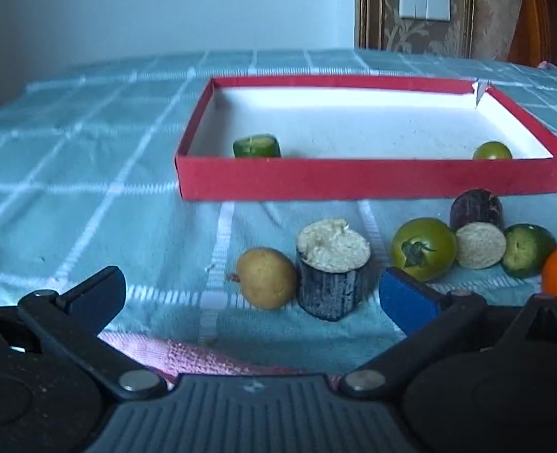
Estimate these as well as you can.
How much distance separates the camera from the small green fruit @ (x=492, y=151)? No need to be exact. Spell it out.
=> Twenty-five centimetres.
How much distance separates the camera from the green tomato @ (x=424, y=247)? No need to be exact. Spell it out.
=> Eighteen centimetres.
How much distance separates the camera from the red box @ (x=373, y=179)? No need to be exact. Spell it out.
=> Twenty-four centimetres.
How much distance separates the camera from the yellow pear-like fruit @ (x=267, y=277)? No need to be exact. Spell it out.
=> Seventeen centimetres.
How much distance separates the camera from the dark sugarcane stump @ (x=333, y=268)? No need to be exact. Spell it out.
=> Seventeen centimetres.
How much distance separates the camera from the point at (x=401, y=376)? No need to be exact. Spell it out.
=> Seven centimetres.
Is the point at (x=45, y=214) less than 60 centimetres out from the lens? Reply YES or NO.
=> YES.
